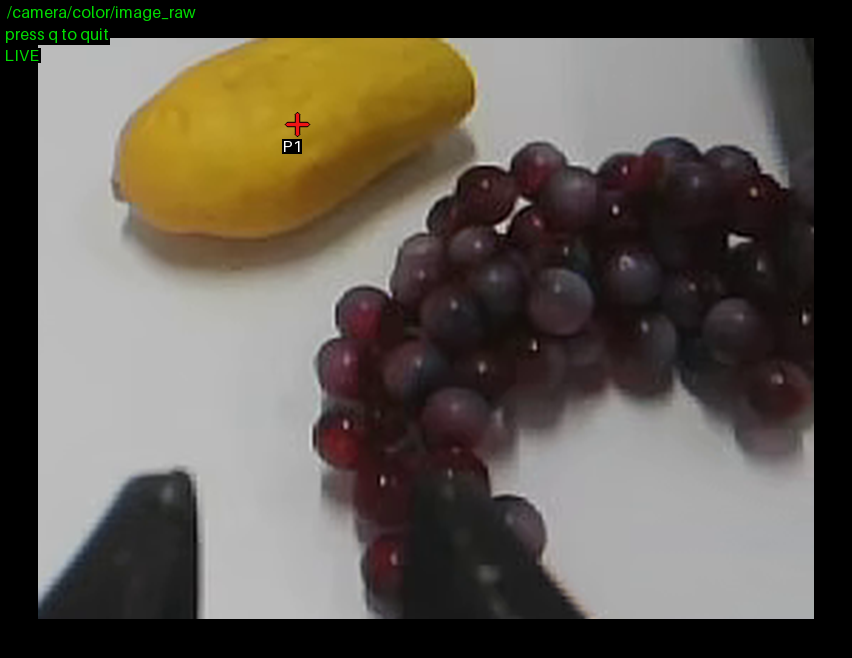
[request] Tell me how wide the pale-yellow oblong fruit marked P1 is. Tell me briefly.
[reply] The physical width of the pale-yellow oblong fruit marked P1 comes out to 6.0 cm.
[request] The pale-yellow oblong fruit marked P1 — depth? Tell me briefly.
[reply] The pale-yellow oblong fruit marked P1 appears at a camera distance of 41.2 cm.
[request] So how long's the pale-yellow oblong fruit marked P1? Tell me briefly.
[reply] Lengthwise, the pale-yellow oblong fruit marked P1 comes in at around 11.3 cm.
